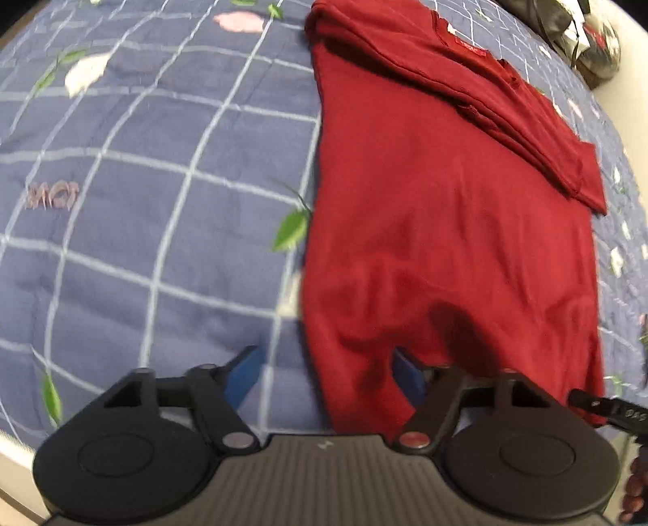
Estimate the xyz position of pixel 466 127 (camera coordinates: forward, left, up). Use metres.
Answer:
(0.251, -0.141, 0.154)

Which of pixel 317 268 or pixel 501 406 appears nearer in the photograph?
pixel 501 406

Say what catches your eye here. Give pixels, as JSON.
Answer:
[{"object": "black bag", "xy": [552, 19]}]

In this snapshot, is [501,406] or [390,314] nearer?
[501,406]

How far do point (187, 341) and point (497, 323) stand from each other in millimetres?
224

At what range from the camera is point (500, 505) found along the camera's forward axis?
3.5cm

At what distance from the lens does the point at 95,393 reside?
13.1cm

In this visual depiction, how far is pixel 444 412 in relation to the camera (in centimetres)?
7.0

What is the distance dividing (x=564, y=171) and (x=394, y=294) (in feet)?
1.09

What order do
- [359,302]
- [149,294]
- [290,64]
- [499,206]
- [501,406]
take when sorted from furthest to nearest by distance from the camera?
1. [499,206]
2. [290,64]
3. [359,302]
4. [149,294]
5. [501,406]

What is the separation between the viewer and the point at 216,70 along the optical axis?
0.19 metres

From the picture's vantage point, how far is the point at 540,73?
1.277 feet

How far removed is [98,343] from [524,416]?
0.20 metres

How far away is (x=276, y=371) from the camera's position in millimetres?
165

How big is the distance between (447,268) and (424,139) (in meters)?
0.11

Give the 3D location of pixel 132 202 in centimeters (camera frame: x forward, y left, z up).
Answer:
(15.2, 11.9, 4.8)

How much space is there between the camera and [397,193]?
0.20 m

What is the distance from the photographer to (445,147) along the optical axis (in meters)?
0.23
